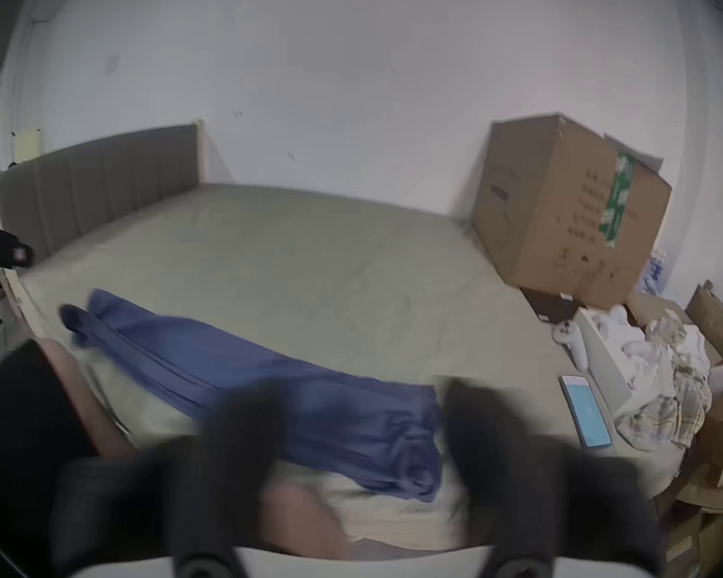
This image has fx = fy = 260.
Prompt: Which has the lower depth value, the spot at pixel (522, 391) or the spot at pixel (244, 133)?
Response: the spot at pixel (522, 391)

Prompt: From this vantage point, how far off is the spot at pixel (462, 154)? A rough figure will do.
Response: 1042 mm

Prompt: Looking at this photo, what's the depth of the spot at pixel (384, 57)? A rough figure will do.
Response: 847 mm

Prompt: depth from camera for the spot at pixel (220, 125)
A rough figure will do.
Response: 1107 mm

Prompt: Depth to the spot at pixel (329, 157), please. A rough figure will do.
Response: 1147 mm

Prompt: depth of the spot at pixel (587, 336)
A rough figure will do.
Response: 437 mm

